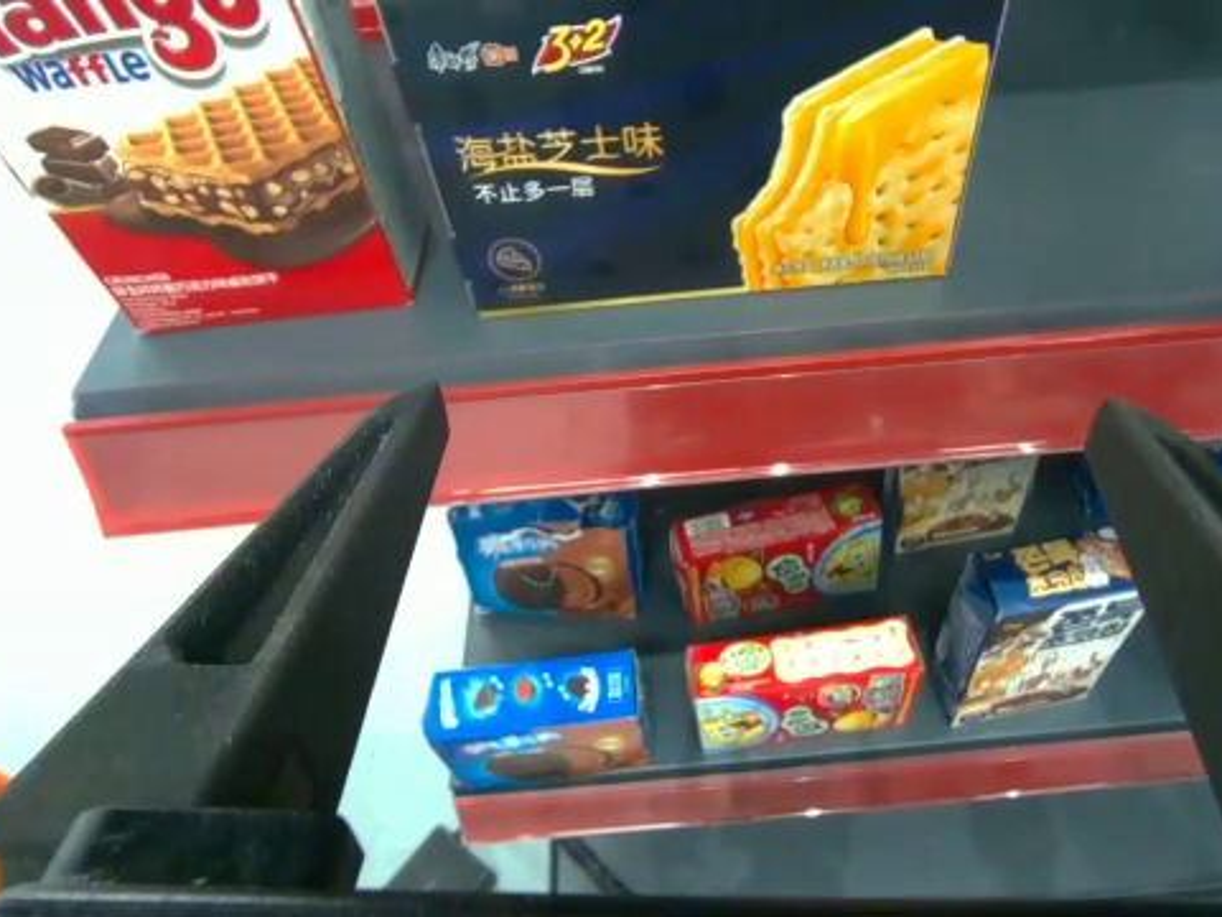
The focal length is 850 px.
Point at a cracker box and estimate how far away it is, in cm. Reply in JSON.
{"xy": [810, 683], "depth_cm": 52.4}
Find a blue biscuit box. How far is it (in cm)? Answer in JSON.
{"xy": [528, 722], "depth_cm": 49.3}
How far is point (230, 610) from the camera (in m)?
0.085
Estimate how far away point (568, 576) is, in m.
0.571
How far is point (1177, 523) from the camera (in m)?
0.103
